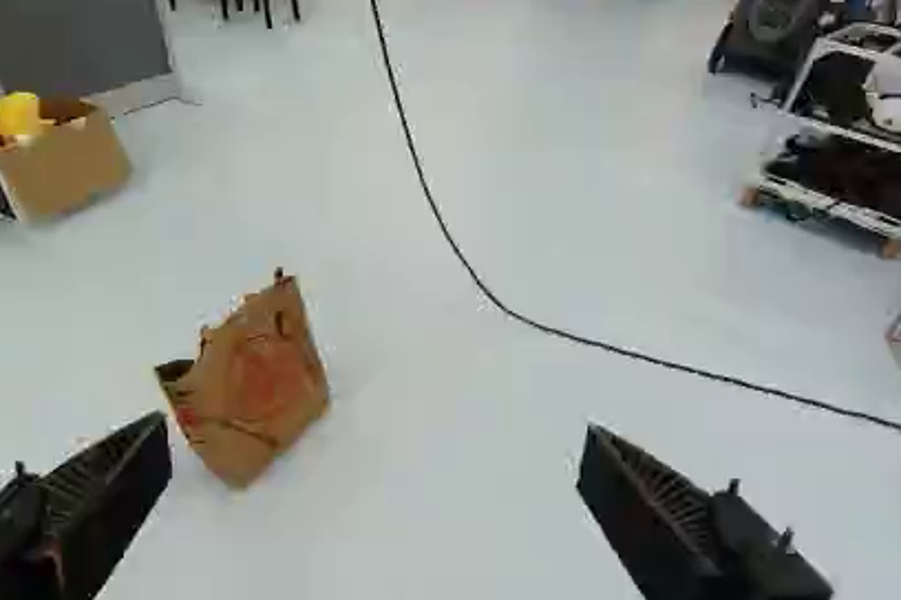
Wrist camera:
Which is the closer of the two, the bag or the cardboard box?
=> the bag
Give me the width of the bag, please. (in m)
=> 0.35 m
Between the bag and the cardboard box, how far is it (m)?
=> 1.42 m
